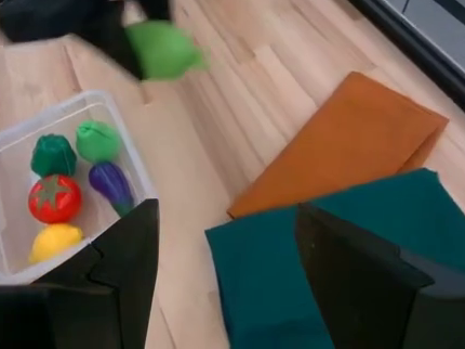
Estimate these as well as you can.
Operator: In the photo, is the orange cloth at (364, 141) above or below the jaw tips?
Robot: above
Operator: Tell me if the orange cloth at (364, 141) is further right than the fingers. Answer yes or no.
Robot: yes
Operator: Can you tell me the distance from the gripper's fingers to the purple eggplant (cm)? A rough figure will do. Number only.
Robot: 29
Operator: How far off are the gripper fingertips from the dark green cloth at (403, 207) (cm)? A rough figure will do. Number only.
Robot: 30
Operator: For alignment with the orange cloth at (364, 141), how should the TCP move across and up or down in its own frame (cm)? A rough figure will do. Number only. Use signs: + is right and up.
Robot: [18, -6]
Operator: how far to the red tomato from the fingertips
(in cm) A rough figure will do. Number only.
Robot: 30
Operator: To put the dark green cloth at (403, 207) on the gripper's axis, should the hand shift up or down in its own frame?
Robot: down
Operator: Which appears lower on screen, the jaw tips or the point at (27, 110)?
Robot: the jaw tips
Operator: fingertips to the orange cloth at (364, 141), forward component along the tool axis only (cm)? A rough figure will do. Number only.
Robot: 27
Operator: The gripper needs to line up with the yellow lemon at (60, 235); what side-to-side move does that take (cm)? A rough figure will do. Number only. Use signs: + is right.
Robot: -14
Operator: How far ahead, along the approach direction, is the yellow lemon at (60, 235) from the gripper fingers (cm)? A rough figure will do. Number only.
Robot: 21
